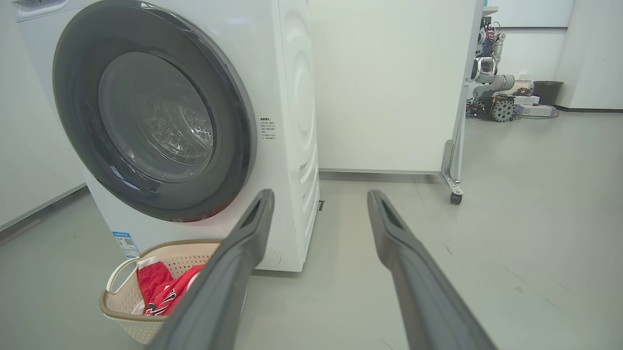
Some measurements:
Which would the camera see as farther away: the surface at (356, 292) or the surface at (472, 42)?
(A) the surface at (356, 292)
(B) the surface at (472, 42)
B
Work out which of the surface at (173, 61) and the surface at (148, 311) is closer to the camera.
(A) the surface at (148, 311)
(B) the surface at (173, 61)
B
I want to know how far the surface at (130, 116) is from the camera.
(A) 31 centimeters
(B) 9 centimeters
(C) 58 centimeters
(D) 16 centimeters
C
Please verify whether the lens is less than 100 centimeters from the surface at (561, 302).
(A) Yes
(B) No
A
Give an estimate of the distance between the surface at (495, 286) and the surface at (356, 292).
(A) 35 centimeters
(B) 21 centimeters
A
